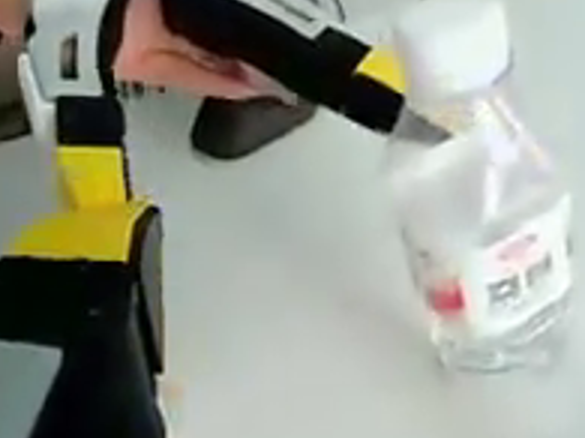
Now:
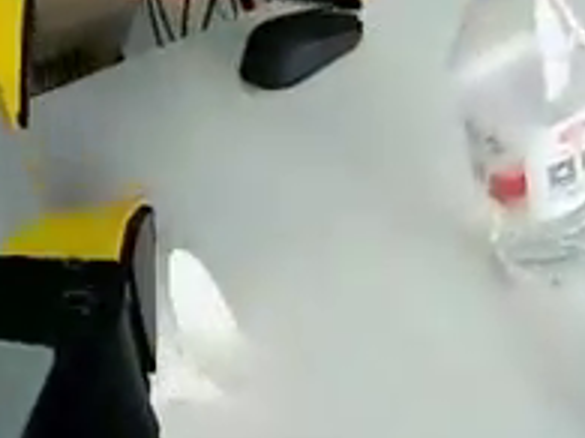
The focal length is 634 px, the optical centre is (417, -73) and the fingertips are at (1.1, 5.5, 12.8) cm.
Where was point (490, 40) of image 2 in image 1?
[429, 140]
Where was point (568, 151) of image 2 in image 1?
[510, 269]
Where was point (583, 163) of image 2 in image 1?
[528, 280]
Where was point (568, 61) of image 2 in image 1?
[509, 174]
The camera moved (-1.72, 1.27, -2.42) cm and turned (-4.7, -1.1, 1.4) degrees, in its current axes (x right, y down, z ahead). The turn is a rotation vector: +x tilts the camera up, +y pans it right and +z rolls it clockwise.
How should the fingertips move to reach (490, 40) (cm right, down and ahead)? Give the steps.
Match in image 1: (429, 140)
Lens distortion: too large to triangulate
Depth by eye ~ 20.6 cm
Right of the camera = (x - centre x) * depth / focal length = (490 - 417) * 20.6 / 634 = 2.4 cm
Down from the camera = (y - centre y) * depth / focal length = (40 - (-73)) * 20.6 / 634 = 3.7 cm
Offset = (right, down, depth) - fingertips = (2.4, 3.7, 20.6) - (1.1, 5.5, 12.8) = (1.3, -1.8, 7.8) cm
Between the fingers? no
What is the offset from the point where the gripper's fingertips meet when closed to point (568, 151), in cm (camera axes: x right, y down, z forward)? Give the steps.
Match in image 1: (510, 269)
Lens distortion: too large to triangulate
Depth by eye ~ 20.2 cm
Right of the camera ~ 5.1 cm
Down from the camera ~ 7.6 cm
Offset = (right, down, depth) - fingertips = (5.1, 7.6, 20.2) - (1.1, 5.5, 12.8) = (4.0, 2.1, 7.4) cm
Between the fingers? no
